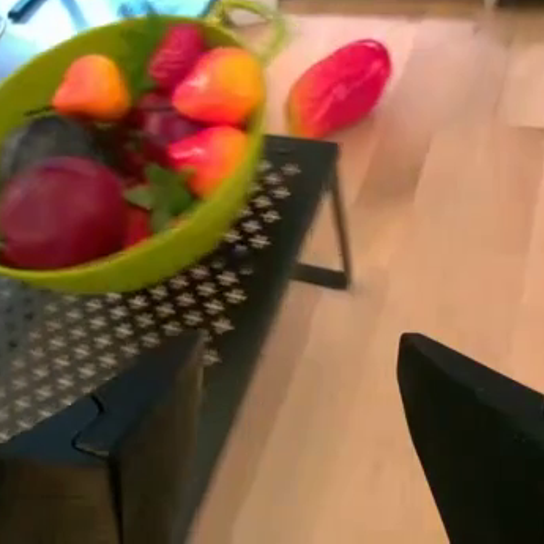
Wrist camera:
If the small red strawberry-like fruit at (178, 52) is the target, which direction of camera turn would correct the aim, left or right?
left
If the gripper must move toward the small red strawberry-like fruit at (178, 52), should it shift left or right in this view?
left
